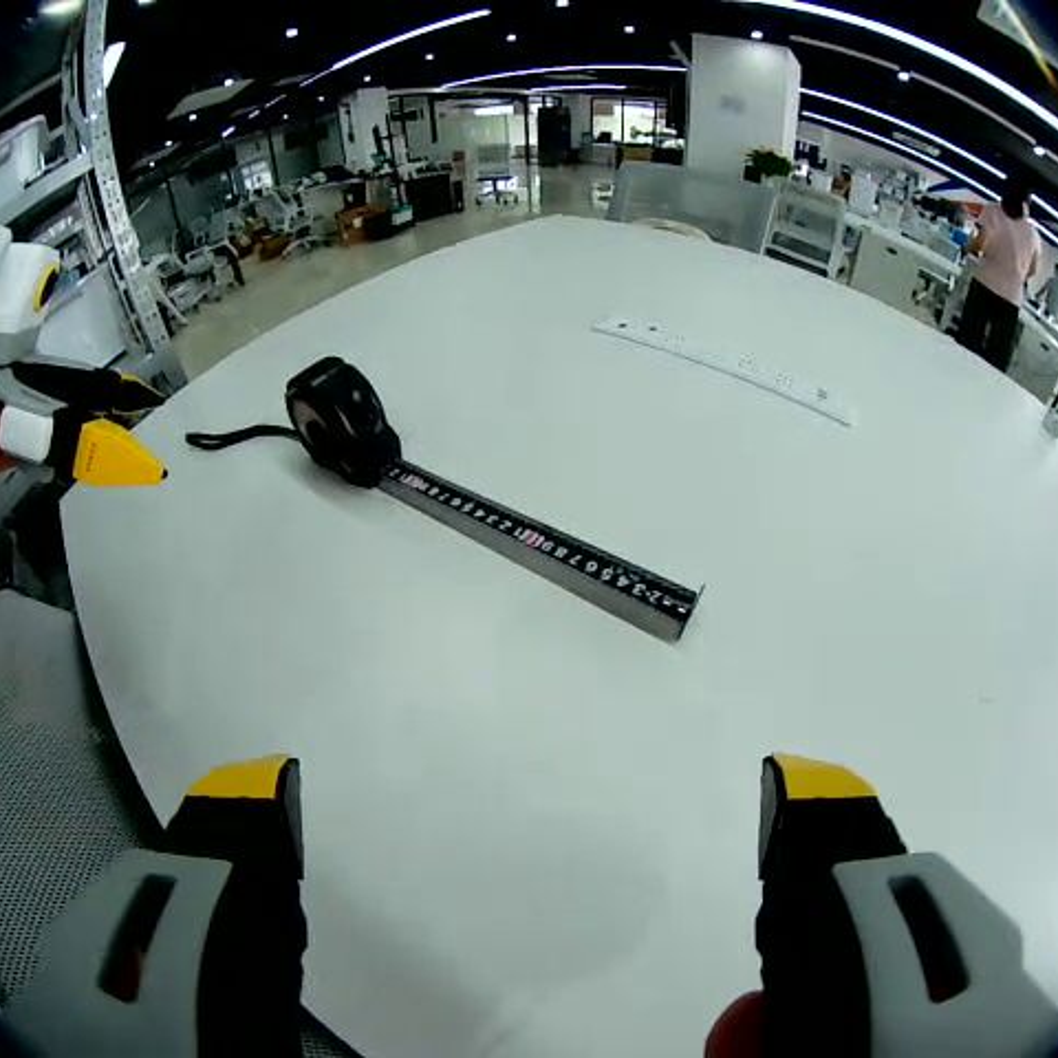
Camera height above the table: 22 centimetres
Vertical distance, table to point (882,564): 0 centimetres
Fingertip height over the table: 9 centimetres
